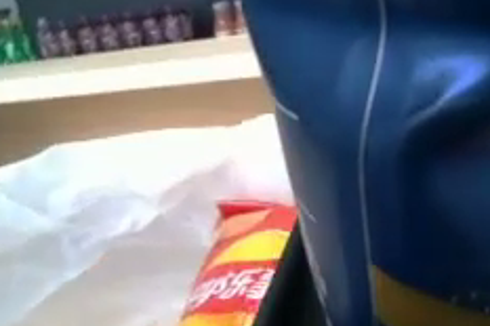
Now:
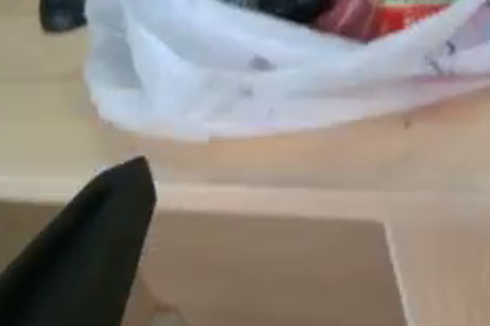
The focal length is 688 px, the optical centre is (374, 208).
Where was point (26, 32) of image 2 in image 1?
out of view
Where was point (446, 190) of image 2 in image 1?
out of view
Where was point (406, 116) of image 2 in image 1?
out of view
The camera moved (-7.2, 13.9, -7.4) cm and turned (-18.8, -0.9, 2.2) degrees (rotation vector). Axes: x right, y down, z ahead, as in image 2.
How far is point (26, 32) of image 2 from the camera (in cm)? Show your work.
In image 1: out of view, so can't triangulate
Estimated depth ≈ 54.7 cm
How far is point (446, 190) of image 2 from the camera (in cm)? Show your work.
In image 1: out of view, so can't triangulate
Estimated depth ≈ 31.6 cm
